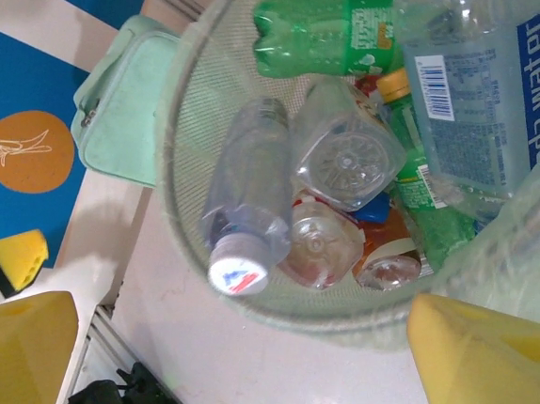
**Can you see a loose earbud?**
No.

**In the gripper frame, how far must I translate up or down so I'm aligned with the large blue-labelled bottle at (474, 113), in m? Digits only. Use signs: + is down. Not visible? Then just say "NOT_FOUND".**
-0.025

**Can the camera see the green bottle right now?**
Yes.

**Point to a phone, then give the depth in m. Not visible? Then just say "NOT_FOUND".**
NOT_FOUND

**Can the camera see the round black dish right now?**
No.

